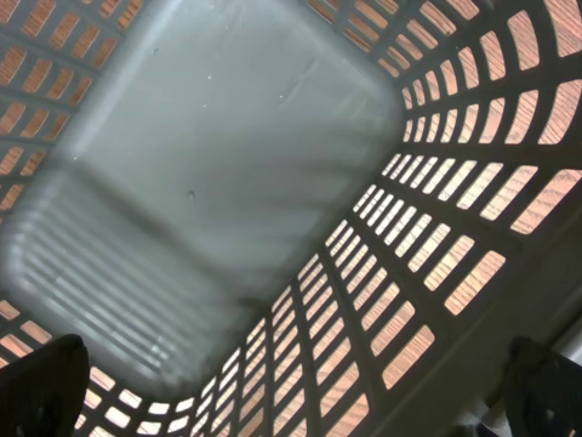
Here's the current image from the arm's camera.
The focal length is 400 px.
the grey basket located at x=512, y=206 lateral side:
right
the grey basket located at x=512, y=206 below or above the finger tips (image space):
above
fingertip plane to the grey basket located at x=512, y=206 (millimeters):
63
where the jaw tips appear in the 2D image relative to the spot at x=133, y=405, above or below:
above
